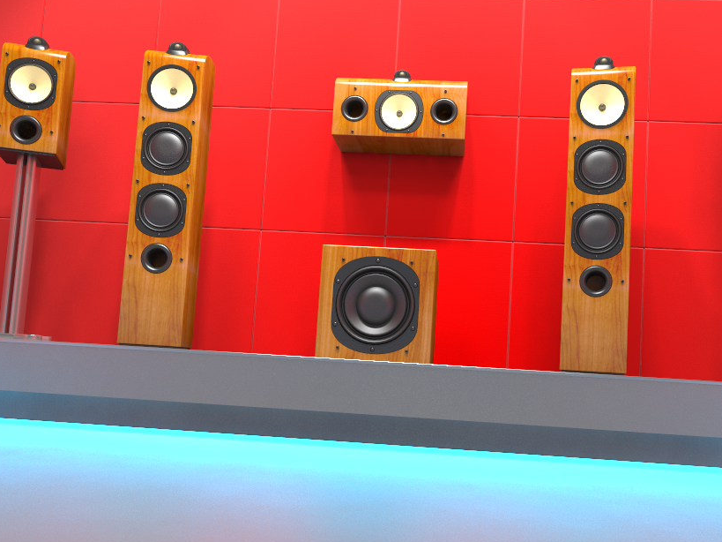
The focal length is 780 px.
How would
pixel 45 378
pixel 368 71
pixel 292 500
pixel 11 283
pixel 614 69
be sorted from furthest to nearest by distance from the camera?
pixel 368 71
pixel 11 283
pixel 614 69
pixel 45 378
pixel 292 500

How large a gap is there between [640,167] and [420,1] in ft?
3.63

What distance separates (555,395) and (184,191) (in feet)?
4.50

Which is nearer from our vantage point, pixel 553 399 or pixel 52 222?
pixel 553 399

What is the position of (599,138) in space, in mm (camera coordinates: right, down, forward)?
(769, -428, 2504)

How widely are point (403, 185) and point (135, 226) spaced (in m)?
1.05

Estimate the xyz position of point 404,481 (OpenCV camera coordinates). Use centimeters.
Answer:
(9, 44, 163)

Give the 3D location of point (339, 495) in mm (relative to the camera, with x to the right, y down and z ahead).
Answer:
(-38, 408, 1413)

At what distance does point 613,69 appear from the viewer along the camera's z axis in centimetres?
253

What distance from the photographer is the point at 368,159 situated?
10.3 ft

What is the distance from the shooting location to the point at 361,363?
7.35ft

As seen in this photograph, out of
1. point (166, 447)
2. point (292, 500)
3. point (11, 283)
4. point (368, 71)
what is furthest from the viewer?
point (368, 71)

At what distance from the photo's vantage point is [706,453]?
2.28 metres

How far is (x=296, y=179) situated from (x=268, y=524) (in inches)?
85.1

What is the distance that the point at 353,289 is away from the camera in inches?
96.5

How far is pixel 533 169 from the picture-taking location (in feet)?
9.99

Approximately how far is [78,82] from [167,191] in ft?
3.33

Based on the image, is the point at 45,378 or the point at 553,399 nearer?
the point at 553,399

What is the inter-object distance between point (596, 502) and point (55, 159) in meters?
2.17

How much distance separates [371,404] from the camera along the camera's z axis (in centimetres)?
222

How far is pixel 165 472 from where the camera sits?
1577mm

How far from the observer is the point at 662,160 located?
2988mm

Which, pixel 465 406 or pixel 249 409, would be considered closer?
pixel 465 406
